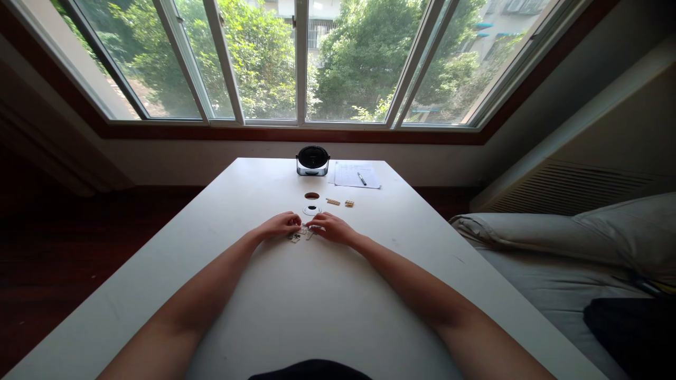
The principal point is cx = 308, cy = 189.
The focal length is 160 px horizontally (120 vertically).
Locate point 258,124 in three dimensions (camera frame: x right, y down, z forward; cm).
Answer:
(-40.3, -69.4, 133.0)

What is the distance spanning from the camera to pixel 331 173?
0.847 meters

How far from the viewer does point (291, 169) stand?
3.039 feet

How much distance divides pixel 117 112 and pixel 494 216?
9.354ft

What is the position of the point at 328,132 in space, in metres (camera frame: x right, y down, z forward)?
(0.191, -0.724, 1.590)

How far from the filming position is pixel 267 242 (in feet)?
1.546

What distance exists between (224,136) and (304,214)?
1451 millimetres

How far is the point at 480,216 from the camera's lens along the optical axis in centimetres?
92.2

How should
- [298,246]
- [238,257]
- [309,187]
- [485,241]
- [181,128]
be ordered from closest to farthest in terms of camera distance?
[238,257] → [298,246] → [309,187] → [485,241] → [181,128]

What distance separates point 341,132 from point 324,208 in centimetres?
130.1

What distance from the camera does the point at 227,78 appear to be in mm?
1047

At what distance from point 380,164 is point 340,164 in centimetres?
23.7

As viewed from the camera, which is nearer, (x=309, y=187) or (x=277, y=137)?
(x=309, y=187)

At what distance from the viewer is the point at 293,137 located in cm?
168.7

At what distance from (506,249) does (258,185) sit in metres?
1.390

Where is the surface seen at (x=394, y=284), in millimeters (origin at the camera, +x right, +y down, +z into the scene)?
(174, 257, 332)

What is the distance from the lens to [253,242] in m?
0.397

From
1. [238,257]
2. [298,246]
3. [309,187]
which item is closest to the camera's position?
[238,257]

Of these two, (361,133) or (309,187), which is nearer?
(309,187)

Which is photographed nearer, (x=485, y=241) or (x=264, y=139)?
(x=485, y=241)

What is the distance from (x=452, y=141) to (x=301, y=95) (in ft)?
4.968

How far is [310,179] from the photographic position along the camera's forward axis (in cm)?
80.9

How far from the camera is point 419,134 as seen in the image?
58.37 inches
